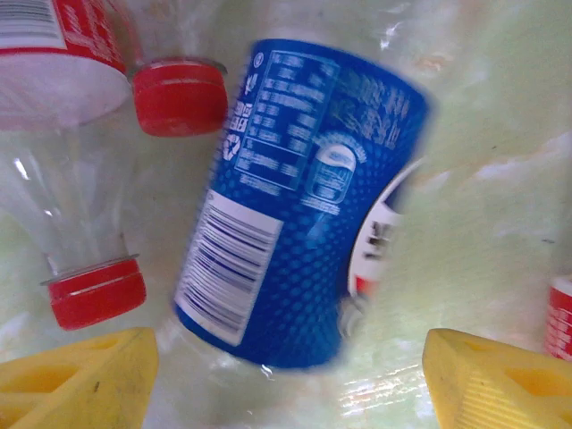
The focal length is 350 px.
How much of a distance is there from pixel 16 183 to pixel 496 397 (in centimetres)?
14.1

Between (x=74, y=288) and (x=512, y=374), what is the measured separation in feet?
0.401

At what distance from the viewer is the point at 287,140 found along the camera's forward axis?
0.078 metres

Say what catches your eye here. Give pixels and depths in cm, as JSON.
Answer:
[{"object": "blue-labelled bottle", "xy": [294, 206], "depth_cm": 8.0}]

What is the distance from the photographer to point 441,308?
132mm

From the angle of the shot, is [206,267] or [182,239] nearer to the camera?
[206,267]

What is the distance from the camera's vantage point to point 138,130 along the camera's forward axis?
0.153 m

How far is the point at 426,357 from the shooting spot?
93 millimetres

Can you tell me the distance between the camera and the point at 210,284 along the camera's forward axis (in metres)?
0.085

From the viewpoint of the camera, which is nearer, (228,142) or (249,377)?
(228,142)

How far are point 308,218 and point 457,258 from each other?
0.256 feet

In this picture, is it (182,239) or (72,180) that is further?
(182,239)

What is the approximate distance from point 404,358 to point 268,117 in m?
0.109

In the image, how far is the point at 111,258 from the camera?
123 millimetres

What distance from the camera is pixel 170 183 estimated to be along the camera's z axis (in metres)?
0.152

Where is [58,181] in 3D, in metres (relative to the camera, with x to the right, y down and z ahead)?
(-0.075, -0.011, 0.114)

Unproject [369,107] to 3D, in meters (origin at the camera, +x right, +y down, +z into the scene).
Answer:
(0.019, -0.024, 0.078)

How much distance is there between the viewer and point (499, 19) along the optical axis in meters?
0.121
